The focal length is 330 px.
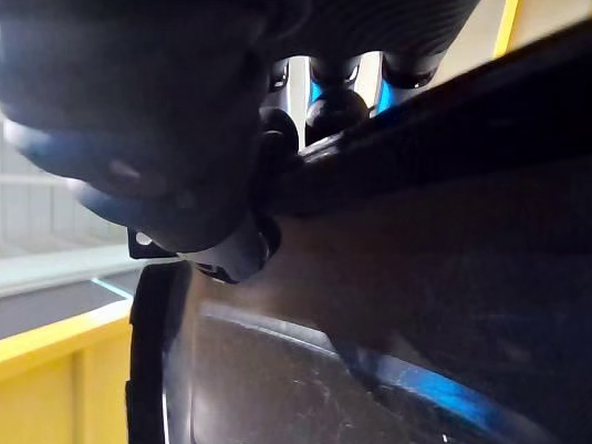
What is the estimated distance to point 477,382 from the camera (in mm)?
74

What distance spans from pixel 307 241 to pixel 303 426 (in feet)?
0.196

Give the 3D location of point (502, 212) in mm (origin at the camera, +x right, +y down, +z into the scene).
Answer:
(43, -2, 73)

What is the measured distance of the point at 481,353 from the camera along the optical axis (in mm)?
74

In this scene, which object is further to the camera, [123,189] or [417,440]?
[417,440]

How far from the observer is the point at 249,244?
92mm

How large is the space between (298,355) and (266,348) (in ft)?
0.045

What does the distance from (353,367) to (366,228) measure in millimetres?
39

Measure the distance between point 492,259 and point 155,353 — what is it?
0.158m

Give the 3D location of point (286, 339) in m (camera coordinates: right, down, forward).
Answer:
(-0.003, 0.038, 0.108)

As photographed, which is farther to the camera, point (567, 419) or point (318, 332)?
point (318, 332)

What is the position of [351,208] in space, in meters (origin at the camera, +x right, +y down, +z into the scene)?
(0.015, -0.003, 0.091)

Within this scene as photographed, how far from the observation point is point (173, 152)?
0.055m

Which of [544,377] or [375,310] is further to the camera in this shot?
[375,310]

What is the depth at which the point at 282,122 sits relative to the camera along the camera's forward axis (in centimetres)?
10.2

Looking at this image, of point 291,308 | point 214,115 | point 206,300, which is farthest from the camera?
point 206,300

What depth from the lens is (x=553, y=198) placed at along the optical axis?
6.7 centimetres

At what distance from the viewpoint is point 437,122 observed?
0.067 metres

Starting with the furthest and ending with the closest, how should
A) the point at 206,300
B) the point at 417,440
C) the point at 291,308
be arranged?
1. the point at 206,300
2. the point at 291,308
3. the point at 417,440

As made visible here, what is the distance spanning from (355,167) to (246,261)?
0.131ft

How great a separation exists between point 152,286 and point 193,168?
12.6 centimetres

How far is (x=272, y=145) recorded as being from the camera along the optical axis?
0.309 ft

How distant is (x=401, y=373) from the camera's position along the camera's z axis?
0.085 metres
